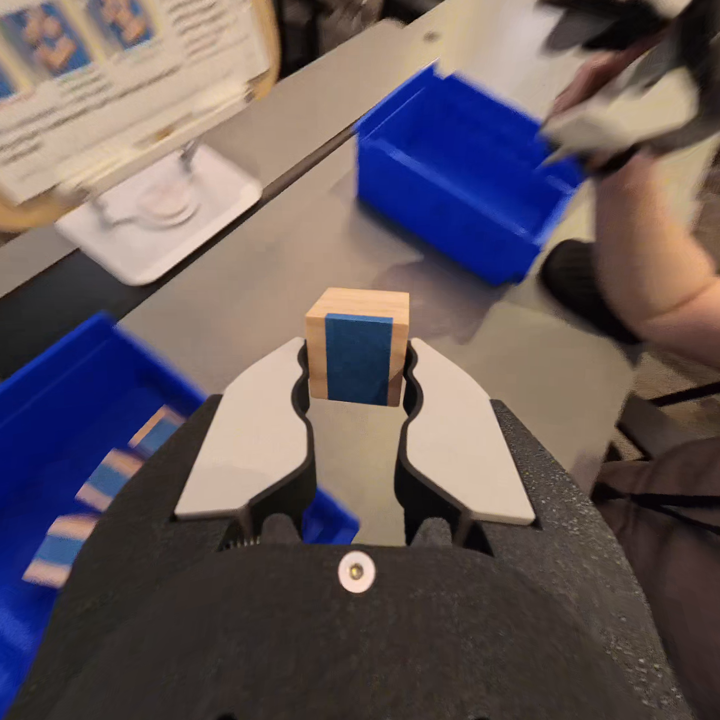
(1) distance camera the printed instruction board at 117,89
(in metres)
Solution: 0.250 m.
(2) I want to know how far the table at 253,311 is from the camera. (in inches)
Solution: 15.3 in.
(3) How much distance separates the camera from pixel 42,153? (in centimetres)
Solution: 23.5 cm.
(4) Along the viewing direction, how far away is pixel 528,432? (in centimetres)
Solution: 8.2 cm.
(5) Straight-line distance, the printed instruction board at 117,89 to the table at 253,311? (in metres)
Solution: 0.222 m.
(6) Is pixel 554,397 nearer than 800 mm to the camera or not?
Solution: Yes.
